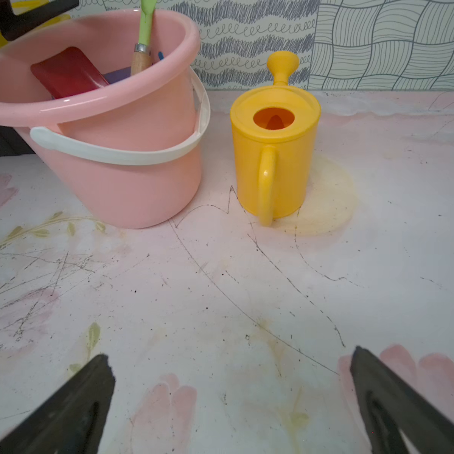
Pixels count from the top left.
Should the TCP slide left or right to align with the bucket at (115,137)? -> left
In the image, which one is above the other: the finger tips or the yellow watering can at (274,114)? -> The yellow watering can at (274,114).
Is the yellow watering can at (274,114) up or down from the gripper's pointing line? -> up
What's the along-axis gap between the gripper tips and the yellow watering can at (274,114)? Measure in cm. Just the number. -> 23.0
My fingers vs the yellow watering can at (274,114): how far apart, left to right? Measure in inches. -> 1.8 right
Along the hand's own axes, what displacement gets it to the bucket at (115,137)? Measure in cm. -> 9.9 left, 5.1 up, 16.0 forward
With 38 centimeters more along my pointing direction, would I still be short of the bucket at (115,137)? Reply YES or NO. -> NO.
